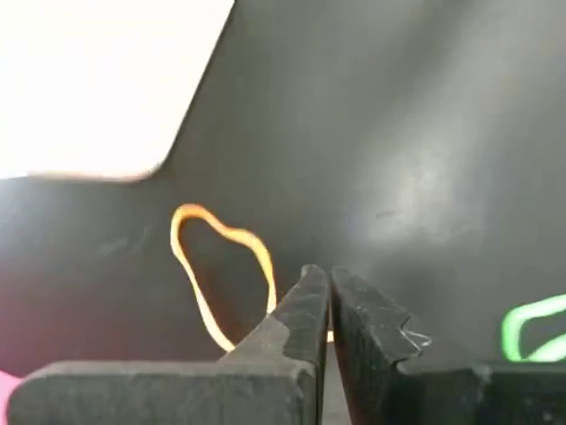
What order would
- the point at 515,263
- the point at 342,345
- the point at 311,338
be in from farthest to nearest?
the point at 515,263 → the point at 342,345 → the point at 311,338

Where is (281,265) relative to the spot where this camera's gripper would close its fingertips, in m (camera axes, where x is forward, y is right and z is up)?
(0.065, -0.014, -0.004)

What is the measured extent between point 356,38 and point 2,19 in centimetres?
16.5

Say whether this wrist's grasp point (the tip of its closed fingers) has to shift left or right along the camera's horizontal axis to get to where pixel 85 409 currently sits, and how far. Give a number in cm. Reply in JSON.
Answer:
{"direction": "left", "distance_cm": 3.2}

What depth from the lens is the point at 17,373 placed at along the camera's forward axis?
178mm

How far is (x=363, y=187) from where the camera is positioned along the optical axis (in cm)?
17.3

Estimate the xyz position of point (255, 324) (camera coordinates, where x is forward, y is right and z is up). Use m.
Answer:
(0.173, -0.012, -0.051)

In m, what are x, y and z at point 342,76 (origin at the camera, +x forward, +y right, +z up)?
(0.176, 0.028, 0.063)

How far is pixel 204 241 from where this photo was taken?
17.6cm

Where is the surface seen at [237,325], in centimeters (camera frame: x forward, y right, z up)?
(17.3, -2.0, -5.1)

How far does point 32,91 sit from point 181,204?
8.7 centimetres

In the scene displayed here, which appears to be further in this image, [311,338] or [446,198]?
[446,198]

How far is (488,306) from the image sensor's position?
0.168 m

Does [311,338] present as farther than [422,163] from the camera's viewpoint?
No

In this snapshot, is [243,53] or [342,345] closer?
[342,345]

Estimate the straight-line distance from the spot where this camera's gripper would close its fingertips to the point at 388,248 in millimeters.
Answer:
72

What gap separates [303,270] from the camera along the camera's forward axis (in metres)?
0.171

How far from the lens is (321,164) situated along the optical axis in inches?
6.88

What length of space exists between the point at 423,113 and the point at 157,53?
4.91 inches

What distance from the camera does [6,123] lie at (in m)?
0.182

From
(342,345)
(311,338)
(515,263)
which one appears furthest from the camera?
(515,263)

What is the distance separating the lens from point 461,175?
0.562 feet

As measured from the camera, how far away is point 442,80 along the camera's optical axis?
0.173 metres

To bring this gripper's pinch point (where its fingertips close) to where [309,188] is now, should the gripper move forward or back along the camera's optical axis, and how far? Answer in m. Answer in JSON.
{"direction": "forward", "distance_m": 0.066}

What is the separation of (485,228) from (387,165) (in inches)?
2.07
